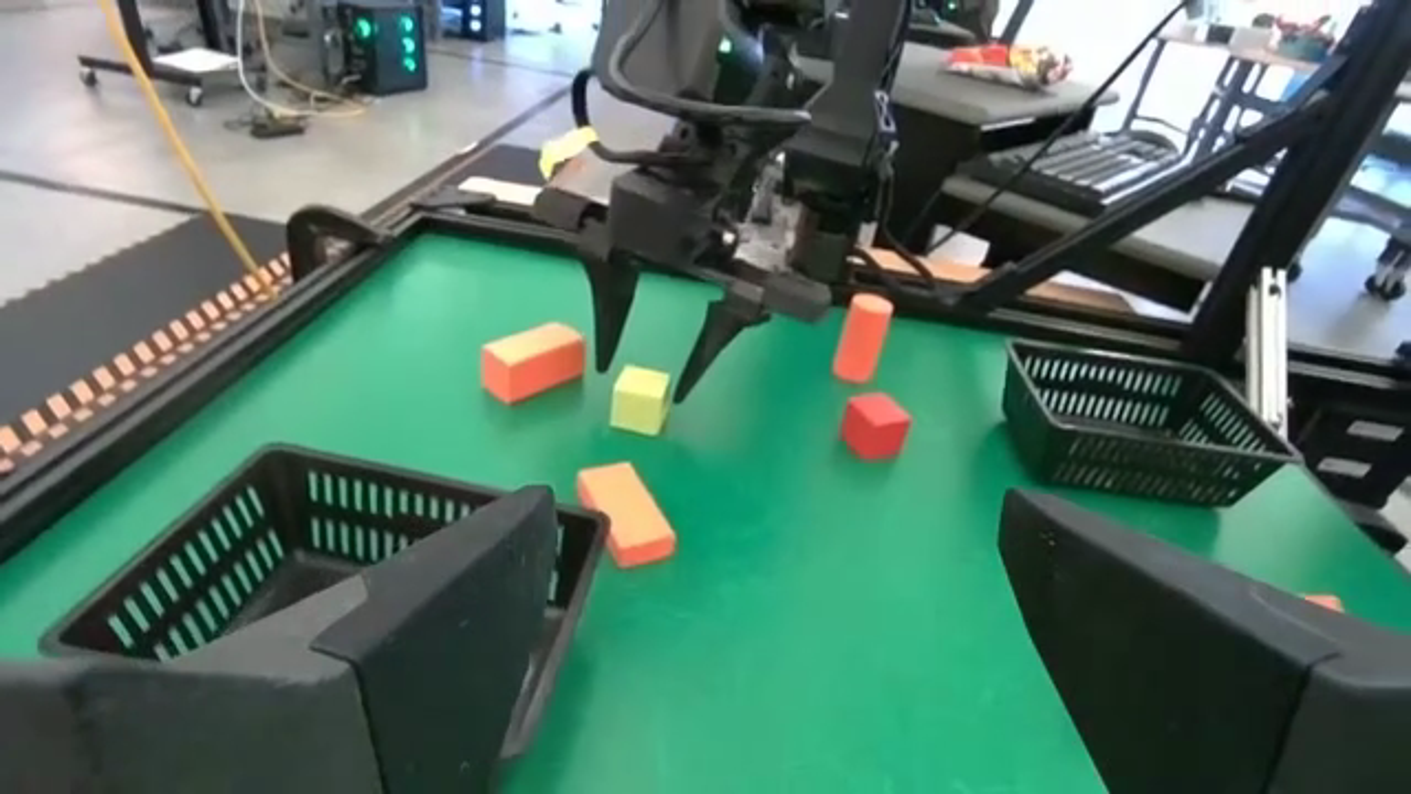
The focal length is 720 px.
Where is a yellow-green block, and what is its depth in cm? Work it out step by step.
Pixel: (644, 384)
Edge pixels: (635, 430), (645, 369)
Apparent span = sqrt((645 - 635)^2 + (430 - 369)^2) = 62 px
True span: about 3.8 cm
Distance from the camera = focal length * true span / apparent span = 720 * 3.8 / 62 = 44.1 cm
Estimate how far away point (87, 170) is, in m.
2.760
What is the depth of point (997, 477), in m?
0.461
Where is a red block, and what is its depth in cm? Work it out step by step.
Pixel: (874, 417)
Edge pixels: (843, 426), (909, 426)
Apparent span = 909 - 843 = 66 px
True span: about 4.1 cm
Distance from the camera = focal length * true span / apparent span = 720 * 4.1 / 66 = 44.7 cm
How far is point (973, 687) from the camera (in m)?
0.323
